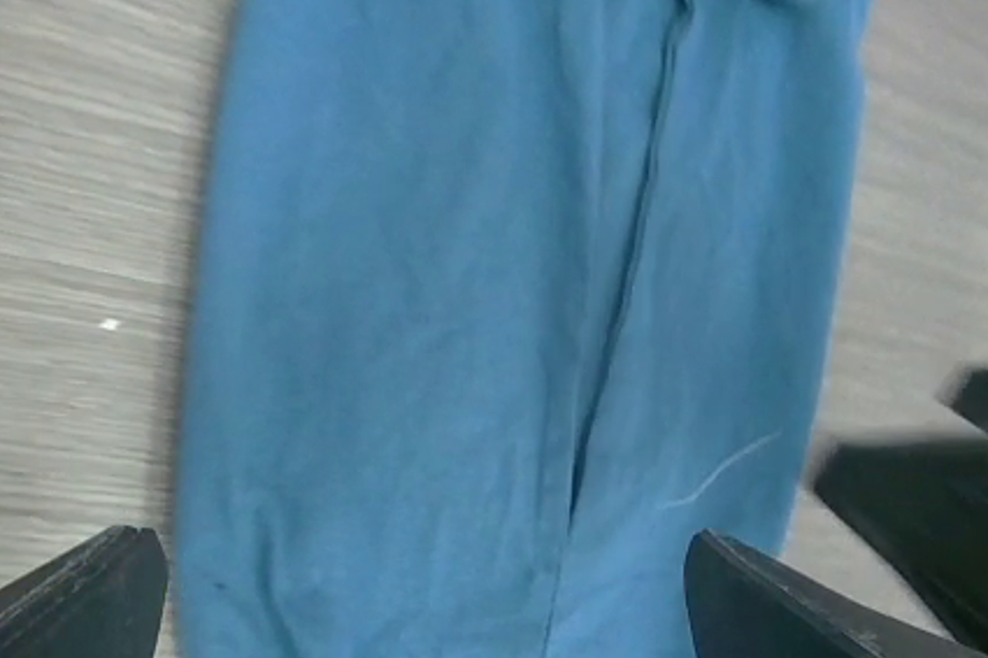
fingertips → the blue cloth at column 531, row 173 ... 19.4 centimeters
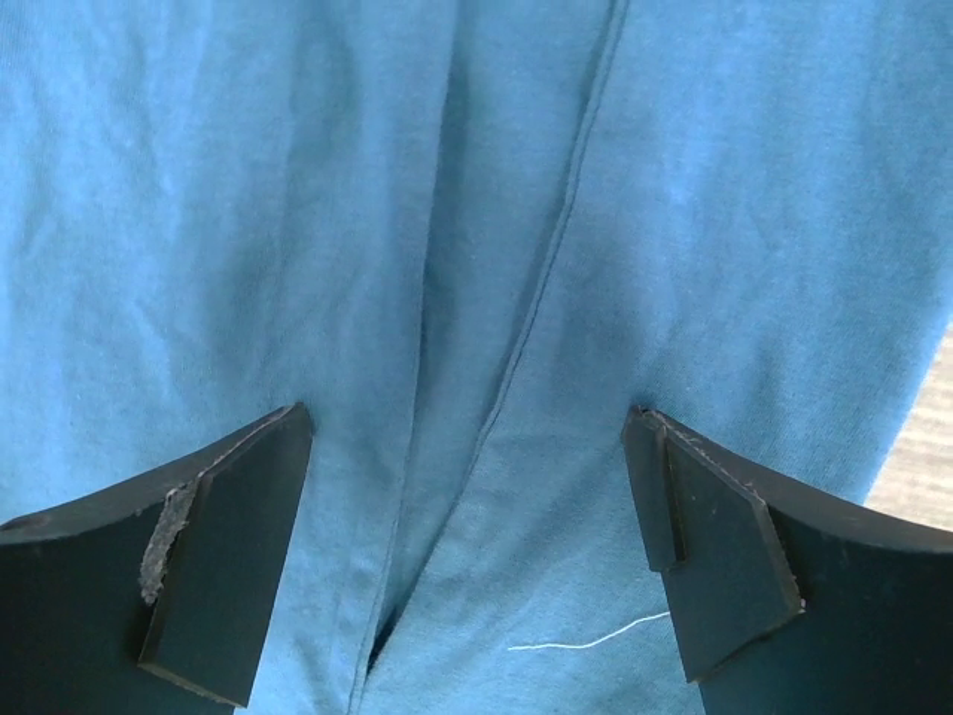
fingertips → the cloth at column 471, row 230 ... 5.0 centimeters
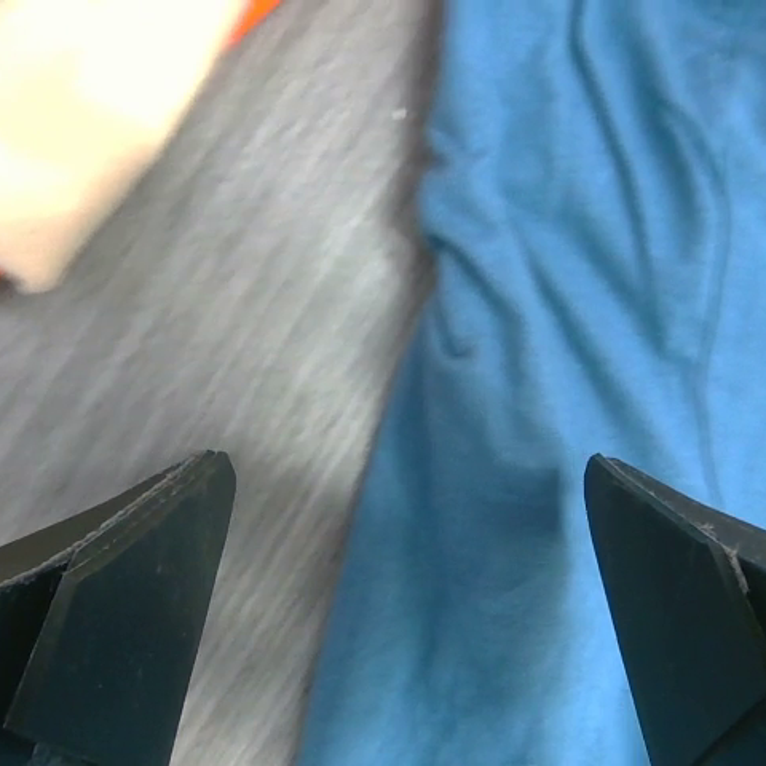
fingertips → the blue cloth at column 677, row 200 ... 9.4 centimeters
